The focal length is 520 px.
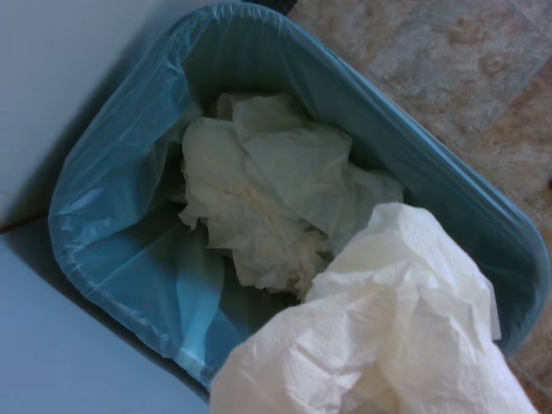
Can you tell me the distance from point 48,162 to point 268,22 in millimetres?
206

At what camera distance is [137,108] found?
0.39m

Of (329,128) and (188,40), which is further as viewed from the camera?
(329,128)

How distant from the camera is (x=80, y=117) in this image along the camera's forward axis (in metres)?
0.41

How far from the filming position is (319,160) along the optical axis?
55.2 centimetres

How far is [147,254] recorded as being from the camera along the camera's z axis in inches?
19.60

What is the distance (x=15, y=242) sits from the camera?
425 mm

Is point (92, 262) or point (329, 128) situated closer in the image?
point (92, 262)

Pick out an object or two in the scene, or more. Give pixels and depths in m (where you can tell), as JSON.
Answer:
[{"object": "tissue", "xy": [388, 337]}, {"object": "crumpled paper", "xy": [268, 208], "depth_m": 0.578}]

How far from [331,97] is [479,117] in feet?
1.44

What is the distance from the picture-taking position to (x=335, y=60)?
382mm

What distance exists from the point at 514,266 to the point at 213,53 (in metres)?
0.30

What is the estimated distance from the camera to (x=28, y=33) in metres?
0.26

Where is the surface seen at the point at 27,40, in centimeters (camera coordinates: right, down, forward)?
(-13.1, -8.7, 26.7)

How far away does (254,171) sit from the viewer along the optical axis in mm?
562

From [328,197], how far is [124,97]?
0.849 ft

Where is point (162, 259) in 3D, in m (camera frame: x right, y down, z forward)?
(-0.119, 0.048, 0.512)

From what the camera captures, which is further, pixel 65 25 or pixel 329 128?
pixel 329 128
